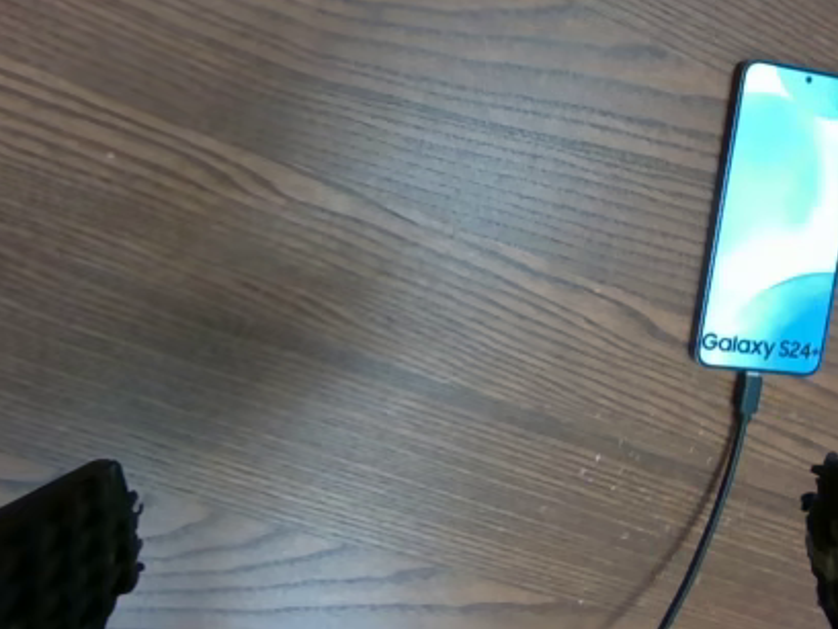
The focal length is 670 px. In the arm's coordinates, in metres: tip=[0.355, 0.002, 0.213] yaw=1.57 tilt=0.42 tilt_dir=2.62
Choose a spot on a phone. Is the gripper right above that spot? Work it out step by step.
Phone: pixel (802, 107)
Where the gripper would land: (350, 293)
Gap right in the picture ~ 0.227 m
Gap up in the picture ~ 0.091 m
Picture right, in the arm's axes = (cos(yaw), sin(yaw)) = (cos(1.57), sin(1.57)) = (0.001, 1.000)
Picture up, in the arm's axes = (-sin(yaw), cos(yaw)) = (-1.000, 0.001)
Move = gap right * picture right + gap up * picture up = 0.227 * (0.001, 1.000) + 0.091 * (-1.000, 0.001) = (-0.091, 0.227) m
Target = tip + move = (0.355, 0.002) + (-0.091, 0.227) = (0.264, 0.229) m
Length of the move = sqrt((-0.091)**2 + 0.227**2) = 0.245 m
Lined up (within 0.02 m)? 0.245 >= 0.02, so no
